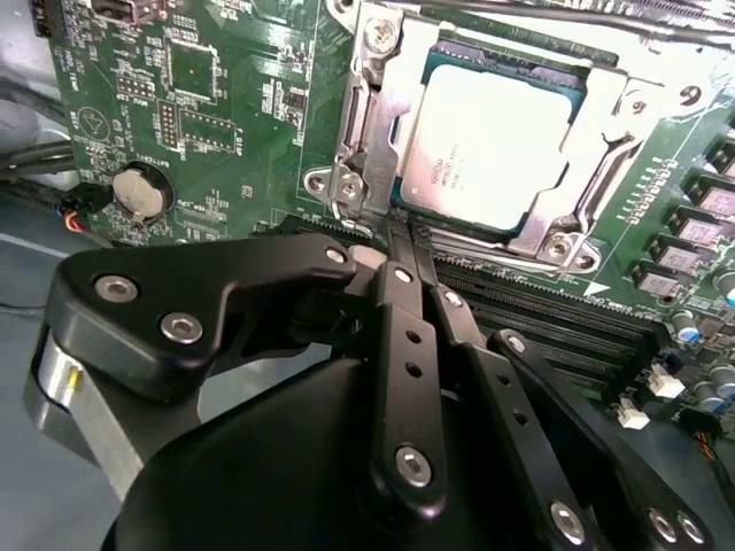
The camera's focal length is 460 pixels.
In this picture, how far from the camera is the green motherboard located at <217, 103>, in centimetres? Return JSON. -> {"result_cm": 14.8}
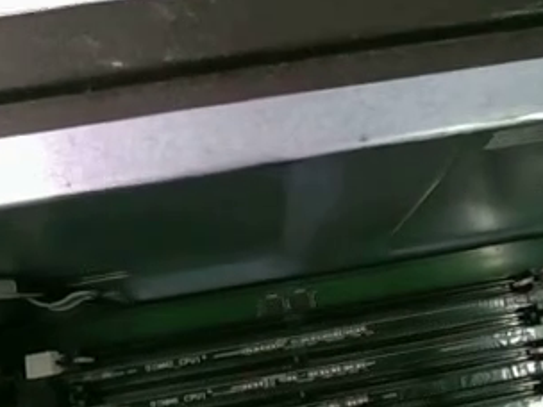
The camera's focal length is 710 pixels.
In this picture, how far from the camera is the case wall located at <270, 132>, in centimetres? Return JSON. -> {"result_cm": 6.8}
